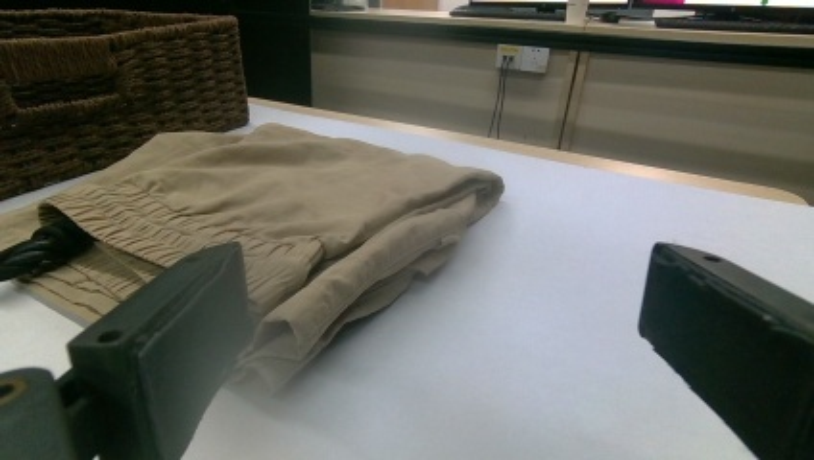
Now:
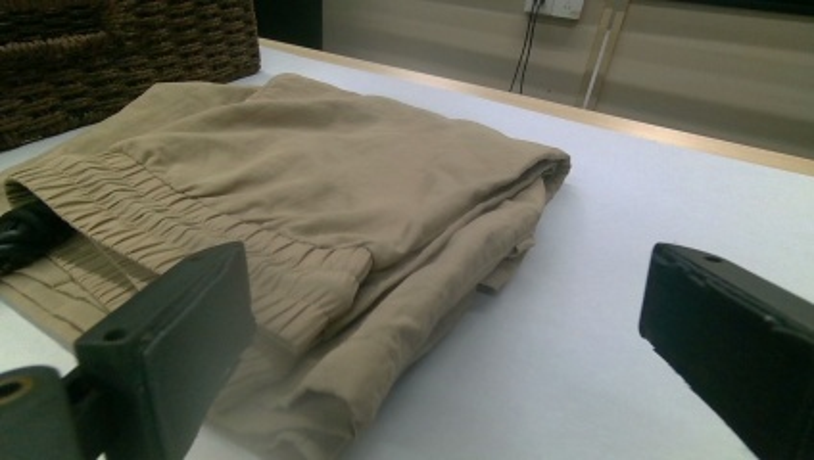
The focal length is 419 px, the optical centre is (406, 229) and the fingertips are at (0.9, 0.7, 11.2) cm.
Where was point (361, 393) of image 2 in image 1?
[300, 319]
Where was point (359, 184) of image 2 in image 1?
[323, 204]
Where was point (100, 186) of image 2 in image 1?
[114, 207]
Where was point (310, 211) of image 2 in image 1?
[280, 222]
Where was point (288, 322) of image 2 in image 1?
[255, 288]
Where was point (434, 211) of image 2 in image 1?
[374, 214]
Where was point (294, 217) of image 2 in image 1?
[267, 226]
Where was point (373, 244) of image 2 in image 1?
[324, 237]
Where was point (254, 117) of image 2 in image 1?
[240, 156]
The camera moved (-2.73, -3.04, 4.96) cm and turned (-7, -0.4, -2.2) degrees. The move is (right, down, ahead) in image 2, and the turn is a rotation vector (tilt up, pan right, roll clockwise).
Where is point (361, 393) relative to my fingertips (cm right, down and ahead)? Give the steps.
In image 1: (300, 319)
Lens distortion: small
Corrected for the turn = (300, 319) rotated by (7, 0.4, 2.2) degrees = (303, 262)
Parallax in y = 262 − 393 = -131 px
Pixels from centre = 262 − 229 = 33 px
Depth = (focal length × move down − pixels from centre × move ahead) ÷ parallax = (419 × (-3.04) − 33 × 4.96) ÷ (-131) = (-1273.76 − 163.68) ÷ (-131) = -1437.44 ÷ (-131) = 11.0 cm
Right of the camera = (x − centre x) × depth ÷ focal length = (361 − 406) × 11.0 ÷ 419 = -1.2 cm
Down from the camera = (y − centre y) × depth ÷ focal length = (393 − 229) × 11.0 ÷ 419 = 4.3 cm
From the fingertips = (right, down, depth) − fingertips = (-1.2, 4.3, 11.0) − (0.9, 0.7, 11.2) = (-2.1, 3.6, -0.2) cm
Between the fingers? no
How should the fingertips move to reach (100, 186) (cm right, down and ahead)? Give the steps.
In image 1: (114, 207)
Lens distortion: small
Corrected for the turn = (114, 207) rotated by (7, 0.4, 2.2) degrees = (116, 144)
Parallax in y = 144 − 186 = -42 px
Pixels from centre = 144 − 229 = -85 px
Depth = (focal length × move down − pixels from centre × move ahead) ÷ parallax = (419 × (-3.04) − (-85) × 4.96) ÷ (-42) = (-1273.76 − (-421.6)) ÷ (-42) = -852.16 ÷ (-42) = 20.3 cm
Right of the camera ≈ -15.0 cm
Down from the camera ≈ -2.1 cm
From the fingertips = (right, down, depth) − fingertips = (-15.0, -2.1, 20.3) − (0.9, 0.7, 11.2) = (-15.9, -2.8, 9.1) cm
Between the fingers? no
